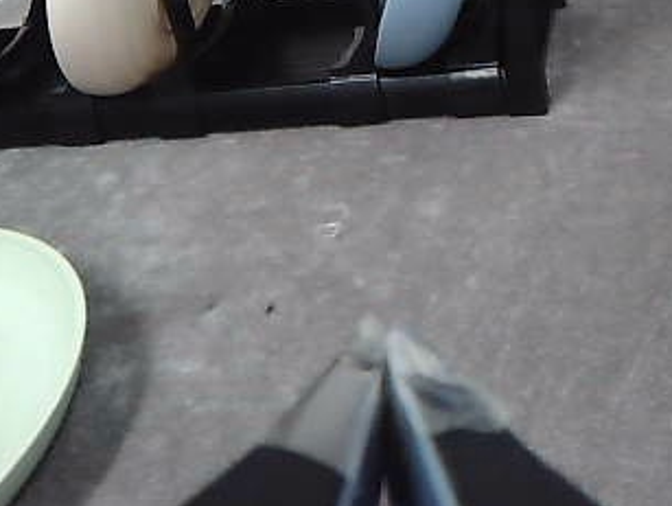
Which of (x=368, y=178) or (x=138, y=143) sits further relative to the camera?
(x=138, y=143)

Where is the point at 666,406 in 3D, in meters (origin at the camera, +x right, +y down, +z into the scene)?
(0.092, 0.043, 0.277)

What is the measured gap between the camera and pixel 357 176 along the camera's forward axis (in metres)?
0.408

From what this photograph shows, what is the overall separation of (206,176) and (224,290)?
0.084 m

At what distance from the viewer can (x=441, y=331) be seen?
0.323 metres

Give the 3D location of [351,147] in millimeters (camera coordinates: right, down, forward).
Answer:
(7, -46, 429)

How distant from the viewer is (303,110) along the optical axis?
45.0 centimetres

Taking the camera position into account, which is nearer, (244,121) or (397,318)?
(397,318)

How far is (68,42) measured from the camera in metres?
0.419

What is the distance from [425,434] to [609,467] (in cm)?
18.1

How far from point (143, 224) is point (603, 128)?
19.5 centimetres

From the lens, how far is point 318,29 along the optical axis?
51.7 cm

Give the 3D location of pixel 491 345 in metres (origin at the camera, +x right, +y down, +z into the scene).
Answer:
(0.049, 0.029, 0.312)

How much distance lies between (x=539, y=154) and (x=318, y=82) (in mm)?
111

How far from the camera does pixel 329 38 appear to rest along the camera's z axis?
509 mm

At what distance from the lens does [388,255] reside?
0.361 meters

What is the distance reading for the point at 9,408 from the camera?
0.339 meters

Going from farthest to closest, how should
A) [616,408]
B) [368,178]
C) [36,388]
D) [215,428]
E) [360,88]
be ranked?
[360,88] → [368,178] → [36,388] → [215,428] → [616,408]

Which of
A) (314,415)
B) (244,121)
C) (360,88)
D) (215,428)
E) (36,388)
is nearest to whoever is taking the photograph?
(314,415)

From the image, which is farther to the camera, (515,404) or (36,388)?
(36,388)

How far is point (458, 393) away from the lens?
0.360 feet

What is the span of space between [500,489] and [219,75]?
417 millimetres

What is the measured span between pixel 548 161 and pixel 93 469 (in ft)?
0.654
